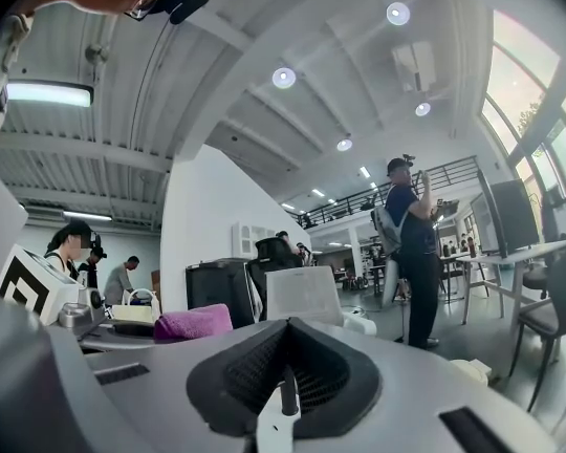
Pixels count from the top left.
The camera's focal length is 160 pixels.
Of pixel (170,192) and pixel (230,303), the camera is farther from pixel (170,192).
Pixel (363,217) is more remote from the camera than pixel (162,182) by 9.9 feet.
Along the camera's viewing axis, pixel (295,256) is 3.7 feet out.
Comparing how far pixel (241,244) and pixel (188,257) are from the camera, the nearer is pixel (188,257).
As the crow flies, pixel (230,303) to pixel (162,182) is 7.2 feet.
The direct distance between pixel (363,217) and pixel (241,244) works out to 14.2 feet.
